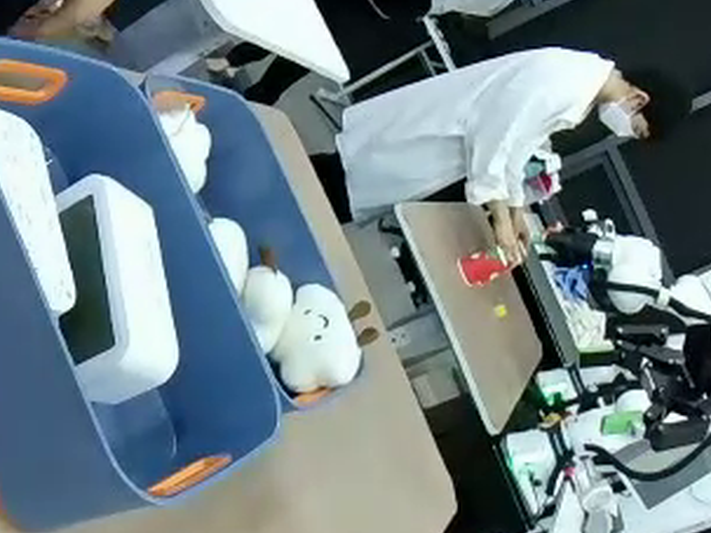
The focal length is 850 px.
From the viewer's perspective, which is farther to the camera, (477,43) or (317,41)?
(477,43)

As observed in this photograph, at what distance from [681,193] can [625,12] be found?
104.8cm

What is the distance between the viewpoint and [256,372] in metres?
0.569

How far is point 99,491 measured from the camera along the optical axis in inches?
15.49

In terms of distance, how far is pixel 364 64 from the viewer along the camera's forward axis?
476.1 cm

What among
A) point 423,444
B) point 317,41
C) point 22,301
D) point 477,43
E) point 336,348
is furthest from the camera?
point 477,43

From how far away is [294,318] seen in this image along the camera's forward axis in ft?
2.321

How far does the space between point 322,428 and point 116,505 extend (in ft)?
1.471

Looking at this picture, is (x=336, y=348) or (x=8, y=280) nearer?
(x=8, y=280)

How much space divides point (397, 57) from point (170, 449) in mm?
4315

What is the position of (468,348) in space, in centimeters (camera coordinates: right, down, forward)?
(27.9, 19.8, 208.0)

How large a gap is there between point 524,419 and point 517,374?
0.645 feet

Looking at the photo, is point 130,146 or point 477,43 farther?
point 477,43

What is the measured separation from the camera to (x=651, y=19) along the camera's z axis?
4462 millimetres

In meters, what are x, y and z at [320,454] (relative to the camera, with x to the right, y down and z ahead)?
(-0.033, 0.181, 0.807)

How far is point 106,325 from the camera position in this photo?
0.471 metres

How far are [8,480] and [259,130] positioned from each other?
1.433 feet

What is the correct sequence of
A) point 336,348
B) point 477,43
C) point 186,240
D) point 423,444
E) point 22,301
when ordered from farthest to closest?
1. point 477,43
2. point 423,444
3. point 336,348
4. point 186,240
5. point 22,301

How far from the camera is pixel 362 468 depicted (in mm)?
884

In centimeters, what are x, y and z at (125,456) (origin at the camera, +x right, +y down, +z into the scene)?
(-15.0, 12.4, 53.3)

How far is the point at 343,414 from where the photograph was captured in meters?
0.901

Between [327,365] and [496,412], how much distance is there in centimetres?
149.0

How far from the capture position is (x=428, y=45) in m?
4.604
